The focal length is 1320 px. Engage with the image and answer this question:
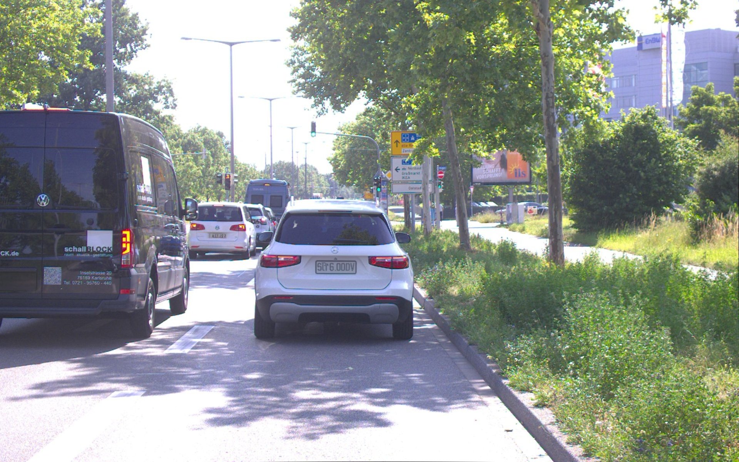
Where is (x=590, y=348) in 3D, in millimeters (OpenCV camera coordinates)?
(1732, 944, 10237)

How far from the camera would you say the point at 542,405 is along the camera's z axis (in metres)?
9.20

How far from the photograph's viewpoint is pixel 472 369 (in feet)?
41.6

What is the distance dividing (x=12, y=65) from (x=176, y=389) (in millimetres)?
40043

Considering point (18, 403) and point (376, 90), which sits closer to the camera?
point (18, 403)

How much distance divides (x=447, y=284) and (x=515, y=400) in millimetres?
10453

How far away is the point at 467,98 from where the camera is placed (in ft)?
110

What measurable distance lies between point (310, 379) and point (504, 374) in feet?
5.79

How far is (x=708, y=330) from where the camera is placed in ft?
39.9

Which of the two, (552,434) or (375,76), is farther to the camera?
(375,76)

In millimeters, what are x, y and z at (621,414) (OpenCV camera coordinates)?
(1627, 1194, 8451)

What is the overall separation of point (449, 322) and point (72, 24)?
37.5m

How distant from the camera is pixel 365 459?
811cm

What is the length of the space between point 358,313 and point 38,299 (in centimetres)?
339

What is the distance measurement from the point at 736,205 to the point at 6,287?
28302 mm

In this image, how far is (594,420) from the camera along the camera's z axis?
27.3ft

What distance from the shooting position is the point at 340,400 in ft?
34.5

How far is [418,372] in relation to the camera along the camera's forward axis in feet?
40.5

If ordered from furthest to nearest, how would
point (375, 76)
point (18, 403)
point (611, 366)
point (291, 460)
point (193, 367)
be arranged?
point (375, 76), point (193, 367), point (18, 403), point (611, 366), point (291, 460)

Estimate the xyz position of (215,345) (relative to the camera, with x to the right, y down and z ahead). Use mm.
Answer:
(-1680, 1310, 14610)

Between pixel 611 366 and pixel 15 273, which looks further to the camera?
pixel 15 273

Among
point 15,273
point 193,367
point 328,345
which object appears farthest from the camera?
point 328,345

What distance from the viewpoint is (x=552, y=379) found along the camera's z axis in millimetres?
10202
